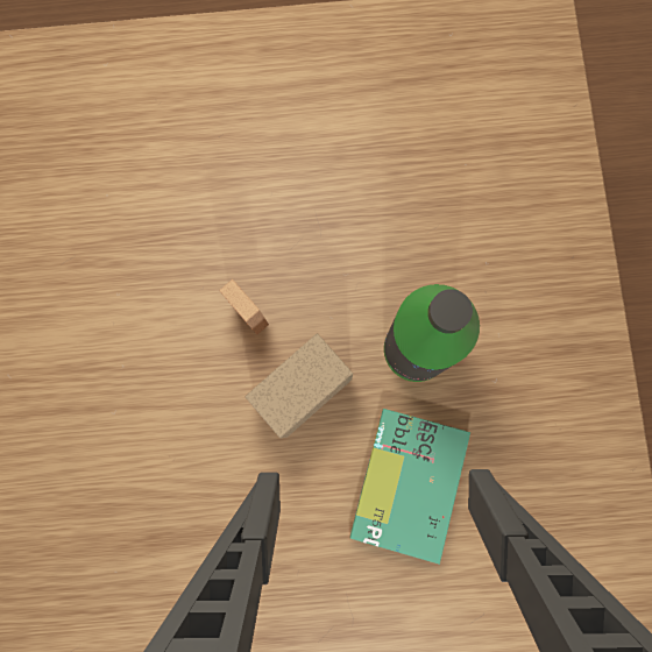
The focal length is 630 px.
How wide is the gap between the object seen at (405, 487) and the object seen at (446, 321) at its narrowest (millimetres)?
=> 35
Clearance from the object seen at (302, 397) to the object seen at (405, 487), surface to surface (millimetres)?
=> 43
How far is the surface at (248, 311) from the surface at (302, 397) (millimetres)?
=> 93
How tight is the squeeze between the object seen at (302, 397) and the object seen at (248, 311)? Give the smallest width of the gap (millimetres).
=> 50
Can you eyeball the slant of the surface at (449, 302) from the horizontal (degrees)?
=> 0
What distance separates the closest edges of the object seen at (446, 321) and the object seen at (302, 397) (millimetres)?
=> 40
